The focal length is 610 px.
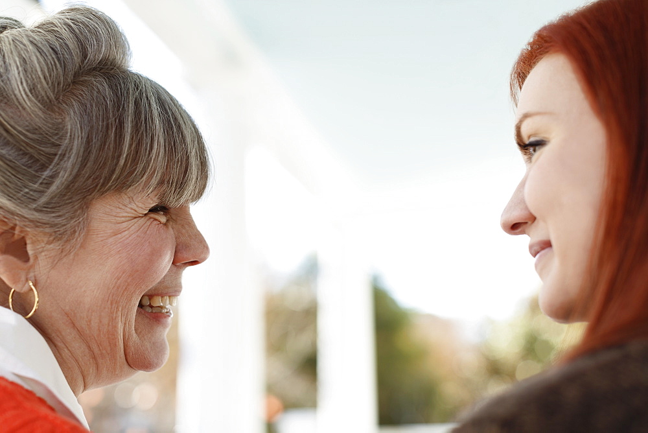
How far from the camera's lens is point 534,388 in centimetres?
53

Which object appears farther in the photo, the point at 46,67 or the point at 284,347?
the point at 284,347

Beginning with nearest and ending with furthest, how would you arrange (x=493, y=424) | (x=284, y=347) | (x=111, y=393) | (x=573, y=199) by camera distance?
(x=493, y=424) → (x=573, y=199) → (x=111, y=393) → (x=284, y=347)

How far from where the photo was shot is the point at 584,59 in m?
0.89

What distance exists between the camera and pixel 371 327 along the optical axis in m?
9.73

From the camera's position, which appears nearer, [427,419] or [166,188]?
[166,188]

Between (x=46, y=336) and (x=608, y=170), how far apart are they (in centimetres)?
95

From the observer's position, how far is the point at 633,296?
631 mm

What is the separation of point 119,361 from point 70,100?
496mm

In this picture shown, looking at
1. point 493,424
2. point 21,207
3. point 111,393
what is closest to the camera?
point 493,424

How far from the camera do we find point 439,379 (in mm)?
10844

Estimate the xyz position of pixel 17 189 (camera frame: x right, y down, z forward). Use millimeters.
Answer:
(-513, -45, 1022)

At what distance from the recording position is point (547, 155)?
0.91 m

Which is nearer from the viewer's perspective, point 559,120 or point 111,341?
point 559,120

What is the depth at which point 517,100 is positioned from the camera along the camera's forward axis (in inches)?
50.7

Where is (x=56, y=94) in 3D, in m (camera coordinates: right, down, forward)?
(-0.47, -0.22, 1.08)

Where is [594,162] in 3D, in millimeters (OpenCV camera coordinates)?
(378, -76, 853)

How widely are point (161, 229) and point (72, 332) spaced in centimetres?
25

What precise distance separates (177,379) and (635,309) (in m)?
6.06

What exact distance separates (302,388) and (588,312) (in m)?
9.66

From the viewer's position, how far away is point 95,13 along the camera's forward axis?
1219mm

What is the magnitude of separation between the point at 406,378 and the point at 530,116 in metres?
10.3

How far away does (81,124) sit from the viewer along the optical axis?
3.51 ft
